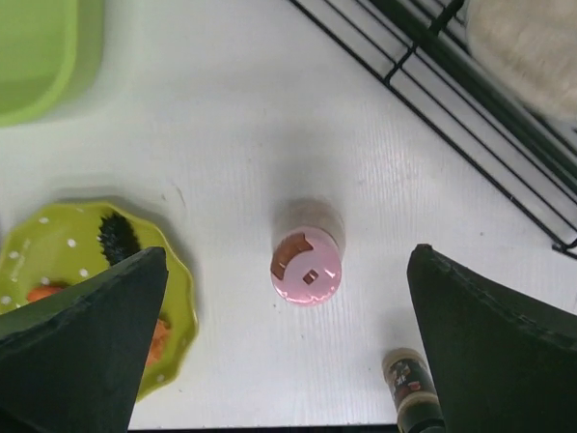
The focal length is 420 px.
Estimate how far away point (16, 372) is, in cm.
6.8
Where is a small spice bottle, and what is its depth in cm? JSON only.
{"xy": [408, 379], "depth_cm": 34.0}
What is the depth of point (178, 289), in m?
0.380
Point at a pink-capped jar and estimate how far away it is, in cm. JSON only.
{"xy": [309, 237], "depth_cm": 27.3}
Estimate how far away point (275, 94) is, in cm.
35.8
